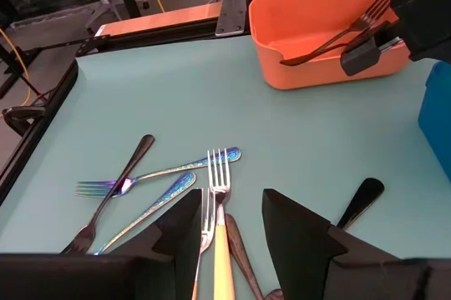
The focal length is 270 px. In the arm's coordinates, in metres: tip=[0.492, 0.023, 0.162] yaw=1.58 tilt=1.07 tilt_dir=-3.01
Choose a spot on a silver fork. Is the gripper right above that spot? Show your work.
Silver fork: at (208, 215)
Spot straight below the gripper: (261, 296)
Offset right in the picture ~ -0.045 m
Offset up in the picture ~ 0.080 m
Picture right, in the arm's axes = (cos(yaw), sin(yaw)) = (cos(1.58), sin(1.58)) = (-0.009, 1.000)
Picture up, in the arm's axes = (-sin(yaw), cos(yaw)) = (-1.000, -0.009)
Move = offset right * picture right + offset up * picture up = -0.045 * (-0.009, 1.000) + 0.080 * (-1.000, -0.009) = (-0.080, -0.046) m
New position = tip + move = (0.492, 0.023) + (-0.080, -0.046) = (0.412, -0.023) m
Length of the move = sqrt((-0.080)**2 + (-0.046)**2) = 0.092 m
Lined up (within 0.02 m)? 0.092 >= 0.02, so no
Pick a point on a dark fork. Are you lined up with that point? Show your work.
Dark fork: at (80, 244)
Spot straight below the gripper: (261, 296)
Offset right in the picture ~ -0.191 m
Offset up in the picture ~ 0.060 m
Picture right, in the arm's axes = (cos(yaw), sin(yaw)) = (cos(1.58), sin(1.58)) = (-0.009, 1.000)
Picture up, in the arm's axes = (-sin(yaw), cos(yaw)) = (-1.000, -0.009)
Move = offset right * picture right + offset up * picture up = -0.191 * (-0.009, 1.000) + 0.060 * (-1.000, -0.009) = (-0.058, -0.192) m
New position = tip + move = (0.492, 0.023) + (-0.058, -0.192) = (0.434, -0.169) m
Length of the move = sqrt((-0.058)**2 + (-0.192)**2) = 0.201 m
Lined up (within 0.02 m)? 0.201 >= 0.02, so no
